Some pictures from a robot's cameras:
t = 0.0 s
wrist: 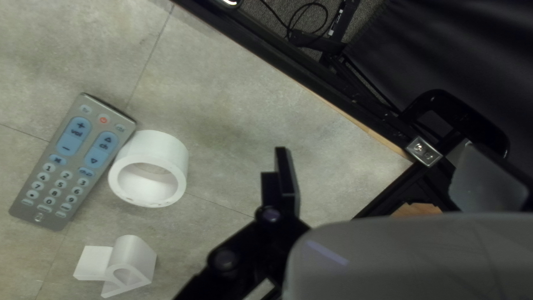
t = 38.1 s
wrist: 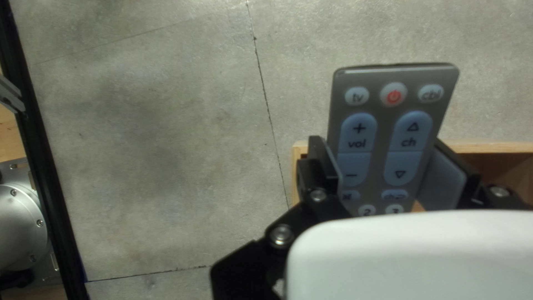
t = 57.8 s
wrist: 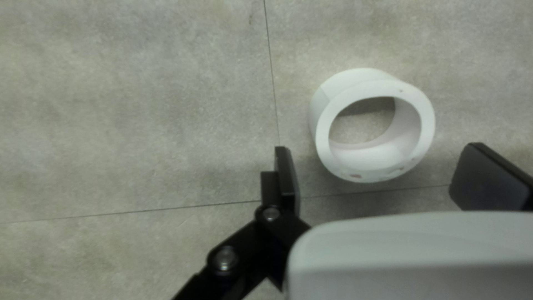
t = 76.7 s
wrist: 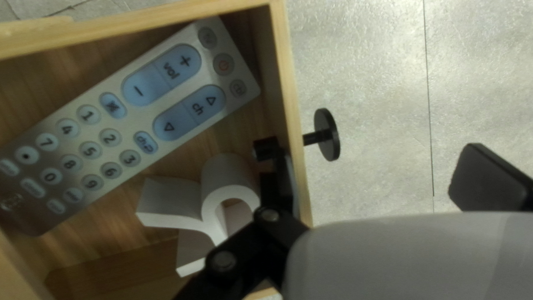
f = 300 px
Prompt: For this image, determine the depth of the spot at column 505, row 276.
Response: 2.6 inches

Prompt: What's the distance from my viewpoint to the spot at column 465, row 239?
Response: 2.9 inches

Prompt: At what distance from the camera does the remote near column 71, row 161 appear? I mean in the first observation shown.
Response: 10.2 inches

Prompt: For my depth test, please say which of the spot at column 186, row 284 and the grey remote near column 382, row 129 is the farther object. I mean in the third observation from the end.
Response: the spot at column 186, row 284

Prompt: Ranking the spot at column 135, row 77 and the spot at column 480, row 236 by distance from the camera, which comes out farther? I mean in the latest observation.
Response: the spot at column 135, row 77

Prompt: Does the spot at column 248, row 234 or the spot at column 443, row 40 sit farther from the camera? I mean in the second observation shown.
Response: the spot at column 248, row 234

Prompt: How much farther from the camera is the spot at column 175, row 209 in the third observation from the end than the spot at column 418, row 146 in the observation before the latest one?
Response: 8.9 inches

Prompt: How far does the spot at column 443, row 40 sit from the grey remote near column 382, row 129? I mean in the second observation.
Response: 9.7 inches

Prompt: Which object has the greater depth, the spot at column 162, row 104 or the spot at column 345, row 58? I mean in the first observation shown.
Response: the spot at column 345, row 58

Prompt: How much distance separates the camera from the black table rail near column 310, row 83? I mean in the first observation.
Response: 10.6 inches

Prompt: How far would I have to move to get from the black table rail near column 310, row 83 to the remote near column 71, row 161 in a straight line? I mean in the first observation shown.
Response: 8.6 inches

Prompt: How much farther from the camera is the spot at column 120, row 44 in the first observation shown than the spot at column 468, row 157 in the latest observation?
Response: 3.5 inches

